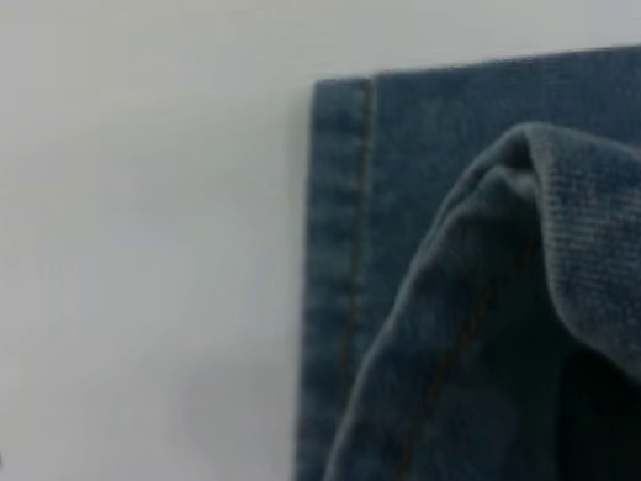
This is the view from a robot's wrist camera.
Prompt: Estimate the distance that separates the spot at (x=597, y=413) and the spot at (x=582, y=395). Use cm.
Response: I get 0.7cm.

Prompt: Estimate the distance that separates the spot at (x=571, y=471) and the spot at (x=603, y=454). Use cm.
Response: I get 2.5cm.

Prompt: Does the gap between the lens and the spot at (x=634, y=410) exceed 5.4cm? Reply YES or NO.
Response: YES

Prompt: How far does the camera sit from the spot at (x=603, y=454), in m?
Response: Depth: 0.094m.

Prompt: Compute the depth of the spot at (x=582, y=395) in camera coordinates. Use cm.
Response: I'd estimate 11.1cm.

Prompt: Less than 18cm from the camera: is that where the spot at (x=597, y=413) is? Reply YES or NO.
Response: YES

